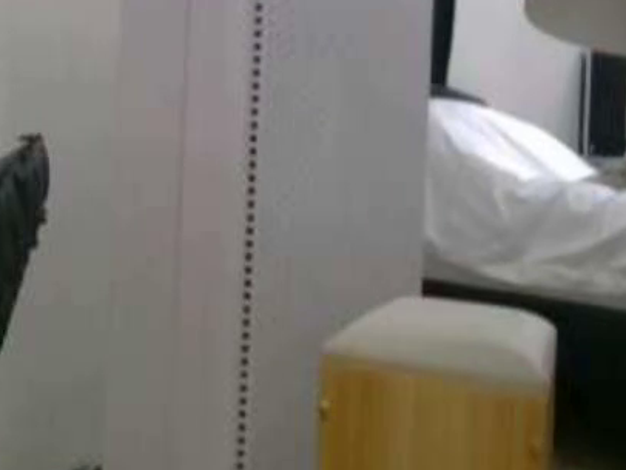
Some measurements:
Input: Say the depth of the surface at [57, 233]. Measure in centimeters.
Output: 144.9
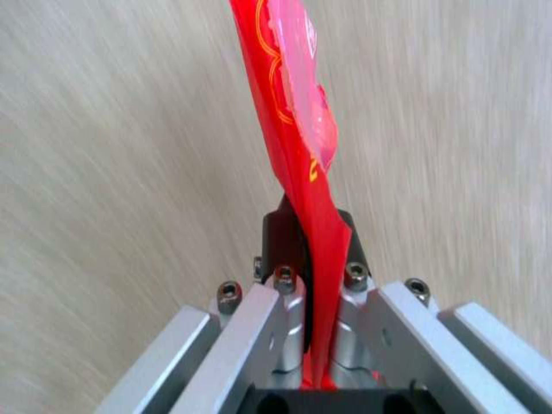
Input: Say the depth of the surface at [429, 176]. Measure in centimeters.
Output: 29.4
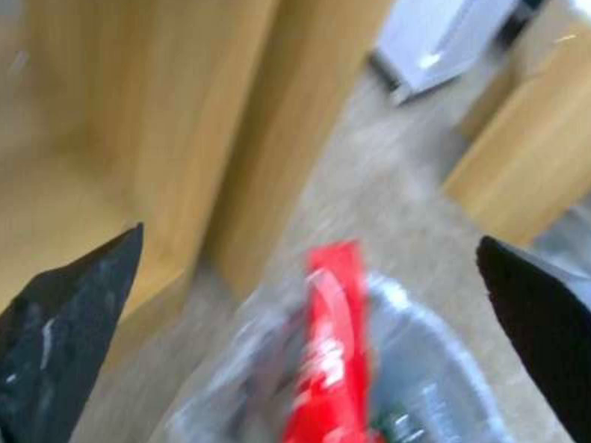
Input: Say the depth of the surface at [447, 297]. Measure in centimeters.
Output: 86.9
